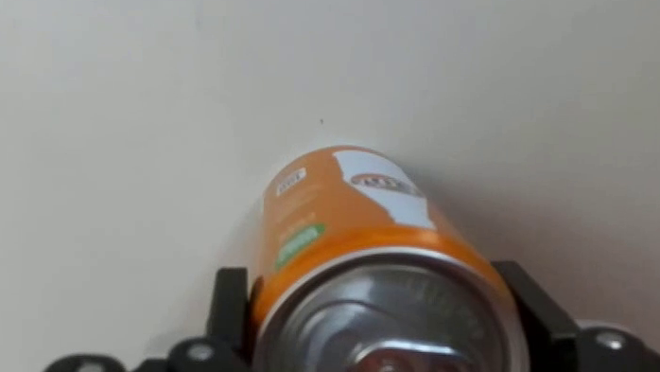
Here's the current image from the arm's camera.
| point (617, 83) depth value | 9.0 in |
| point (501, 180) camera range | 9.2 in |
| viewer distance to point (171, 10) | 8.4 in |
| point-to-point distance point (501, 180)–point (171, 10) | 4.6 in |
